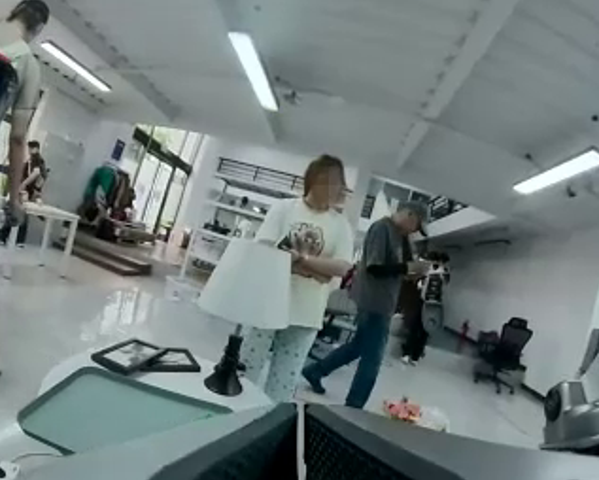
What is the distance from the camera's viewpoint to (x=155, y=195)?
4.60 m

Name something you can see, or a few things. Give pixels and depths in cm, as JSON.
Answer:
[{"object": "tray", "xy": [119, 405], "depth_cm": 41.3}]

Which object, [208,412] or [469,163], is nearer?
[208,412]

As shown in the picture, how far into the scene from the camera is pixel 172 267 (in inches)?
161.84

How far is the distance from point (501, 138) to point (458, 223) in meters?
2.33

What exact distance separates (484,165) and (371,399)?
3028 millimetres

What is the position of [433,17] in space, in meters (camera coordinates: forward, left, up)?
(1.613, -0.907, 1.544)

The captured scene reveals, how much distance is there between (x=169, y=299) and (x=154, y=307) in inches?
16.80

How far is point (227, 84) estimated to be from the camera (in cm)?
326.6

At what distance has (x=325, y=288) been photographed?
52.30 inches

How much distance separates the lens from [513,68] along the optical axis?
5.605 ft

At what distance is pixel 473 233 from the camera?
189.19 inches

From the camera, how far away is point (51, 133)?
11.250ft

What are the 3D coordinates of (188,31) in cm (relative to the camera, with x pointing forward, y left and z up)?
(240.6, 108.1, 207.3)

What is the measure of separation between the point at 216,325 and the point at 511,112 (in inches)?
139.70

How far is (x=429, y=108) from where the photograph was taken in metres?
2.54

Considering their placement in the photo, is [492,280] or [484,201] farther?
[492,280]

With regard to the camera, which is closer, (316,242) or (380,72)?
(316,242)
